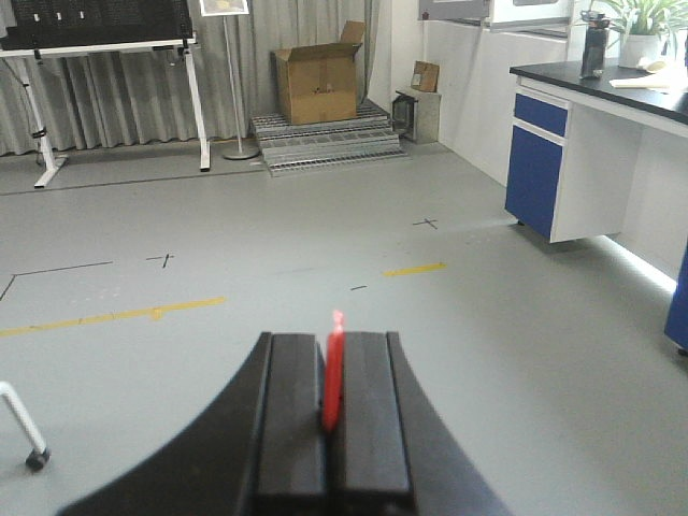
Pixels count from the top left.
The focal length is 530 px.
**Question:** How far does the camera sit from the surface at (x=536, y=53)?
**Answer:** From the lens, the surface at (x=536, y=53) is about 102.1 in away.

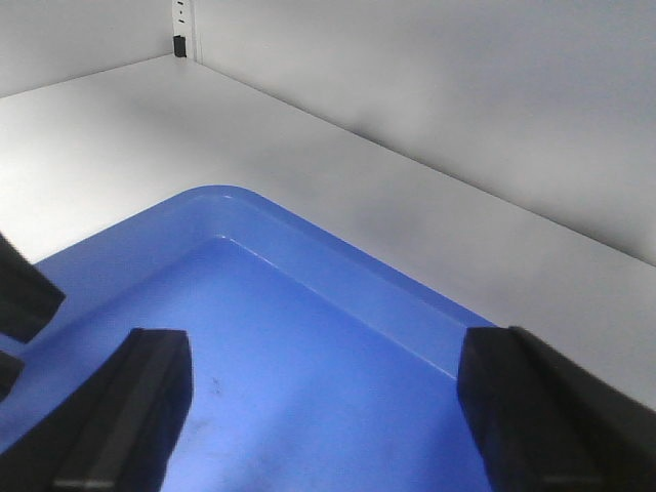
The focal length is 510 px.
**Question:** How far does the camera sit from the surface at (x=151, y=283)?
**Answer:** From the lens, the surface at (x=151, y=283) is about 12.1 in away.

